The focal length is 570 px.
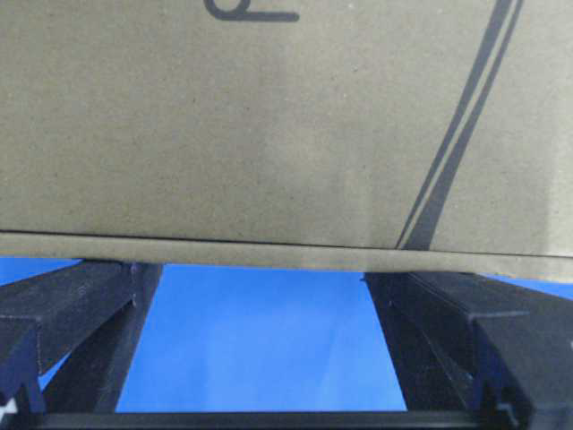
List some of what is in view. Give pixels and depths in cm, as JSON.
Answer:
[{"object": "box", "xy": [269, 116], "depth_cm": 12.6}]

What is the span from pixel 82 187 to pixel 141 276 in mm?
27

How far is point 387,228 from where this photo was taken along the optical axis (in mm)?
130

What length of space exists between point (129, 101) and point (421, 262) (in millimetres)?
74

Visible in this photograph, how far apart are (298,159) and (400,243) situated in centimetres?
3.0

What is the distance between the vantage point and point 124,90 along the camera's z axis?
0.125 m

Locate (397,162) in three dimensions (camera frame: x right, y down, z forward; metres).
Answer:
(0.027, -0.011, 0.128)

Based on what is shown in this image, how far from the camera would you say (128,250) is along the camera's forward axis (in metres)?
0.126

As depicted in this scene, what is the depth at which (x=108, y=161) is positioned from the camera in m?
0.127

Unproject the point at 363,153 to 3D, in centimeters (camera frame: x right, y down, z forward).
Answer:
(2.0, -1.3, 12.7)

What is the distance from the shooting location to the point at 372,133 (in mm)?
127

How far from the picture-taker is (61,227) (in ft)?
0.425

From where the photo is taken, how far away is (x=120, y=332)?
13.1 centimetres

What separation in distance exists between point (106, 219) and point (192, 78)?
37mm

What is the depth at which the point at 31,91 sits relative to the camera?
12.5 centimetres
